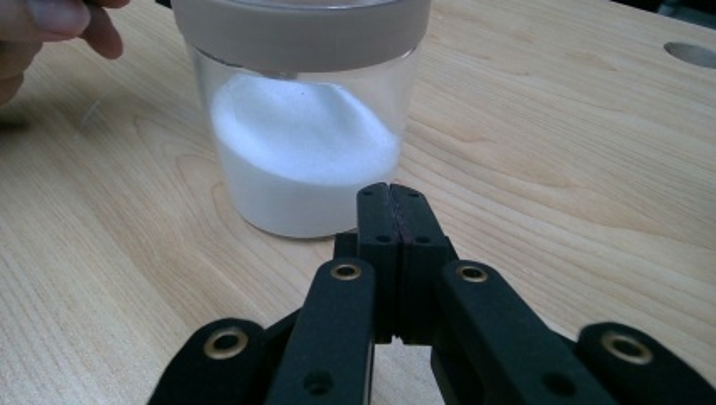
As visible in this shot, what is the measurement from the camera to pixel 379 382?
0.381ft

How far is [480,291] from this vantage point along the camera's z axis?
67mm

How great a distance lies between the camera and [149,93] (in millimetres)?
217

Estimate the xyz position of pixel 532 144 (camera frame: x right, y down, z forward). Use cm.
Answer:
(10.0, -3.3, 21.0)

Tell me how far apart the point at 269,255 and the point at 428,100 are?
0.15 metres

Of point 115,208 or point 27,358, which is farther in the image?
point 115,208

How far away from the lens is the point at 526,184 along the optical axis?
0.609 ft

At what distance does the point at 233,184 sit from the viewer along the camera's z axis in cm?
13.8

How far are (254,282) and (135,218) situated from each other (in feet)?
0.20

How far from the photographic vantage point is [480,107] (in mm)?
232

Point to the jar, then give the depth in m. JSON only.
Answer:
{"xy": [304, 159], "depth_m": 0.116}

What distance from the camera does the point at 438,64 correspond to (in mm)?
267

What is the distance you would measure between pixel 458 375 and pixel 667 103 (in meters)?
0.29

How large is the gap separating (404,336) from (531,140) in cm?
17.0

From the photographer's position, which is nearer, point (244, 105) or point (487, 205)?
point (244, 105)

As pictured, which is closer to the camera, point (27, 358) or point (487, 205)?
point (27, 358)

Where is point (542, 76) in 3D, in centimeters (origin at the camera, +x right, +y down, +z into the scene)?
(13.5, -9.2, 26.6)

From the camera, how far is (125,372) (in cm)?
11.3
